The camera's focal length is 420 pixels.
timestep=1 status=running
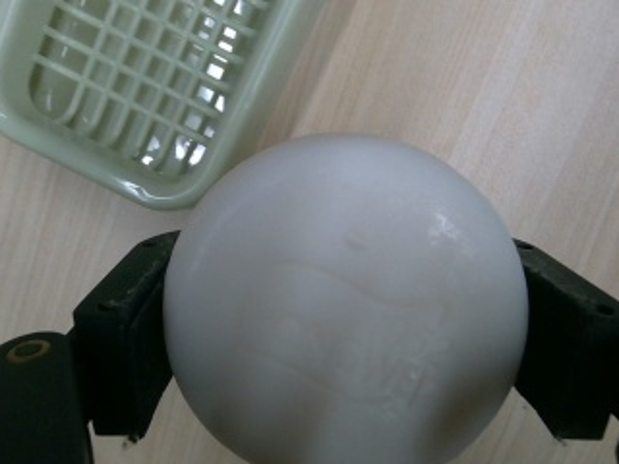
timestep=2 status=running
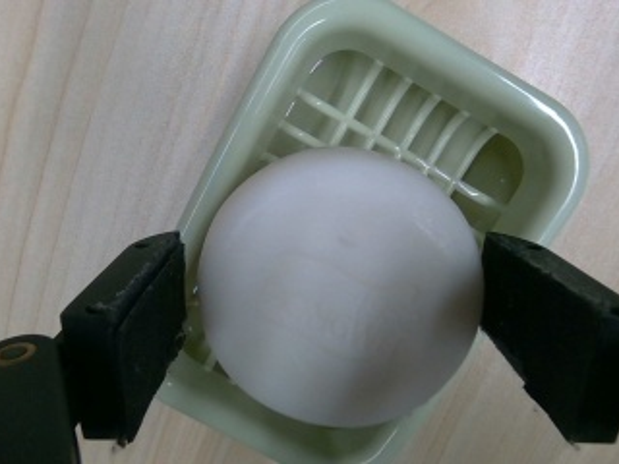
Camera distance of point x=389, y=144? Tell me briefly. Point x=389, y=144 appears at a camera distance of 12.6 centimeters.
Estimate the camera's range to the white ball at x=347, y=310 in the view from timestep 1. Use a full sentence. The white ball at x=347, y=310 in the view from timestep 1 appears at a camera distance of 6.8 centimeters.
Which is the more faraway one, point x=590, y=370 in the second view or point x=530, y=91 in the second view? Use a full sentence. Between point x=590, y=370 in the second view and point x=530, y=91 in the second view, the more distant from the lens is point x=530, y=91 in the second view.
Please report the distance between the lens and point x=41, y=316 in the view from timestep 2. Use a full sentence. Point x=41, y=316 in the view from timestep 2 appears at a camera distance of 15.0 centimeters.
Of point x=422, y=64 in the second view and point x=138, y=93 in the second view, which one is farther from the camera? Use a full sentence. Between point x=138, y=93 in the second view and point x=422, y=64 in the second view, the greater distance from the camera belongs to point x=138, y=93 in the second view.
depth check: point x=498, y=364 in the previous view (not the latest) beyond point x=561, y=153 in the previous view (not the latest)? No.
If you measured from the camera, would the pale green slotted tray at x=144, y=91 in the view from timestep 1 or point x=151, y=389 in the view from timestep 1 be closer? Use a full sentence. Of the pale green slotted tray at x=144, y=91 in the view from timestep 1 and point x=151, y=389 in the view from timestep 1, the one in front from the camera's view is point x=151, y=389 in the view from timestep 1.
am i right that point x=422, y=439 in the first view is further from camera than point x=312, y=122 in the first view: No.
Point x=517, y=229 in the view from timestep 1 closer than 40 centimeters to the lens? Yes.
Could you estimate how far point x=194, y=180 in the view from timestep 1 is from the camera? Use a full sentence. The z-distance from the camera to point x=194, y=180 in the view from timestep 1 is 13.0 centimeters.
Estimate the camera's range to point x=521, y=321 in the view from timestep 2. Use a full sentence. The distance between the lens and point x=521, y=321 in the view from timestep 2 is 8.4 centimeters.
